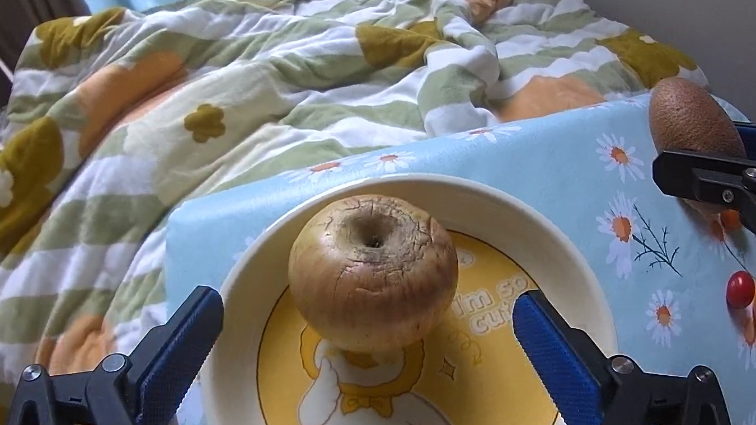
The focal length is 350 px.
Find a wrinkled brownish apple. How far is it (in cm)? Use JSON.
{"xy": [373, 267], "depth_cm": 12.3}
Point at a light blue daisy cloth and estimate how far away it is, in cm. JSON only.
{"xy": [582, 166], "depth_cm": 23.3}
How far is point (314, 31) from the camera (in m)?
0.604
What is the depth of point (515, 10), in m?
0.741
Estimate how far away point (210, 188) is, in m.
0.465
